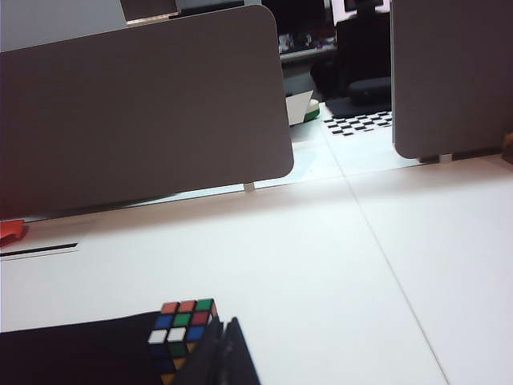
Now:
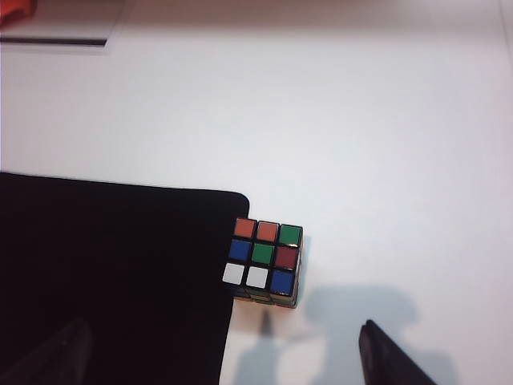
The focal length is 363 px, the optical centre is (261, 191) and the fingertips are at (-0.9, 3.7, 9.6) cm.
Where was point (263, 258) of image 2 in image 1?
[182, 322]
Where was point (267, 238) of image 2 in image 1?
[186, 309]
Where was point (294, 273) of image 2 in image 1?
[206, 325]
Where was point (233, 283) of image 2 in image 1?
[157, 343]
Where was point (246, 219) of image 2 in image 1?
[171, 303]
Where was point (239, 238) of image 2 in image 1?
[164, 315]
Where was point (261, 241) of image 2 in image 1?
[181, 312]
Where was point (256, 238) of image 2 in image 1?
[177, 311]
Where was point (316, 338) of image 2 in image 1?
out of view
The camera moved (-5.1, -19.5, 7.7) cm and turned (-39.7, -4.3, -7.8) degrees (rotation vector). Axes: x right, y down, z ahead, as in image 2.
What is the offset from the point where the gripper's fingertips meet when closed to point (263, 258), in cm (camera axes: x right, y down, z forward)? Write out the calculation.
In image 1: (182, 322)
Lens distortion: small
Corrected for the turn = (182, 322) rotated by (39.7, 4.3, 7.8) degrees = (211, 50)
Shift in y = 50 - 258 = -208 px
Pixels from centre = 50 - 191 = -141 px
Depth = (focal length * move down - pixels from centre * move ahead) / shift = (363 * (-19.5) - (-141) * 7.7) / (-208) = (-7078.5 - (-1085.7)) / (-208) = -5992.8 / (-208) = 28.8 cm
Right of the camera = (x - centre x) * depth / focal length = (263 - 261) * 28.8 / 363 = 0.2 cm
Down from the camera = (y - centre y) * depth / focal length = (258 - 191) * 28.8 / 363 = 5.3 cm
Offset = (right, down, depth) - fingertips = (0.2, 5.3, 28.8) - (-0.9, 3.7, 9.6) = (1.1, 1.6, 19.2) cm
Would the fingertips close on that exact spot? no
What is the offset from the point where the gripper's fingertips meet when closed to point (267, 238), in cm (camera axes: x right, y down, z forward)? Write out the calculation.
In image 1: (186, 309)
Lens distortion: small
Corrected for the turn = (186, 309) rotated by (39.7, 4.3, 7.8) degrees = (216, 37)
Shift in y = 37 - 238 = -201 px
Pixels from centre = 37 - 191 = -154 px
Depth = (focal length * move down - pixels from centre * move ahead) / shift = (363 * (-19.5) - (-154) * 7.7) / (-201) = (-7078.5 - (-1185.8)) / (-201) = -5892.7 / (-201) = 29.3 cm
Right of the camera = (x - centre x) * depth / focal length = (267 - 261) * 29.3 / 363 = 0.5 cm
Down from the camera = (y - centre y) * depth / focal length = (238 - 191) * 29.3 / 363 = 3.8 cm
Offset = (right, down, depth) - fingertips = (0.5, 3.8, 29.3) - (-0.9, 3.7, 9.6) = (1.4, 0.1, 19.7) cm
Would the fingertips close on that exact spot? no
